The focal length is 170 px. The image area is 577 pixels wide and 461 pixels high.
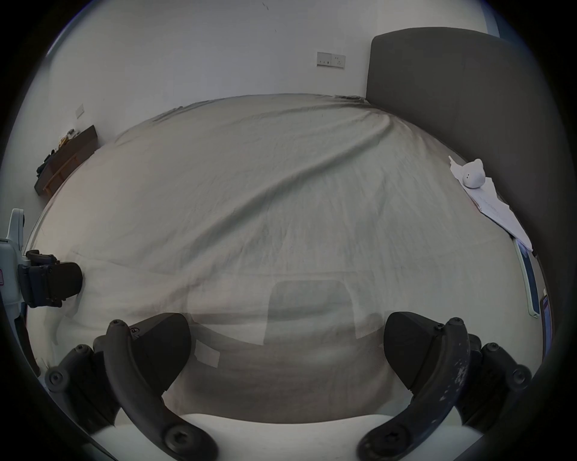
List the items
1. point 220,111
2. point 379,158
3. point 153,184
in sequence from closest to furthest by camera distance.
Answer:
point 153,184
point 379,158
point 220,111

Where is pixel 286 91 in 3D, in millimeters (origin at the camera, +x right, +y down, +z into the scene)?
(-15, -875, 840)

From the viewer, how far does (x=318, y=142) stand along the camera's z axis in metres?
0.261

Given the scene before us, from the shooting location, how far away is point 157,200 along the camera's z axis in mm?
167

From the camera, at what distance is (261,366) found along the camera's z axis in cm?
6.3

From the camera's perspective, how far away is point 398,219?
0.487ft

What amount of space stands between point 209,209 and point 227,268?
2.78 inches

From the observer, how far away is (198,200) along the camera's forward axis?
163 mm

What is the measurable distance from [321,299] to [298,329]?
0.031 m

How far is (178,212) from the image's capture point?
0.502 ft

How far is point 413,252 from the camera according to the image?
0.123m

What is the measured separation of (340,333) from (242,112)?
57.3cm

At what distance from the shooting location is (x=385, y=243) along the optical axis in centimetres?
13.0

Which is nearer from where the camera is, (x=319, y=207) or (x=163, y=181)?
(x=319, y=207)

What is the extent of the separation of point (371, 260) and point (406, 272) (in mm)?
32

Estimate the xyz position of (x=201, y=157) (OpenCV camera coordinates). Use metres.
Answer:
(-0.137, -0.116, 0.230)

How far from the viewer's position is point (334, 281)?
0.363 ft

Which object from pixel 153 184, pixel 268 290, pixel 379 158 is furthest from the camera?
pixel 379 158

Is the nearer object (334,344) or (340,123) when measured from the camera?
(334,344)

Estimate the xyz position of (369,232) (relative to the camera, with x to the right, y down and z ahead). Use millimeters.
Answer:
(70, 2, 138)

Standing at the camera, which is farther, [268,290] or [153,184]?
[153,184]

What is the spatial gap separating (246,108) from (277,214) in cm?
55.1

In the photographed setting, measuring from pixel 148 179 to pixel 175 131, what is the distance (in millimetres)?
293
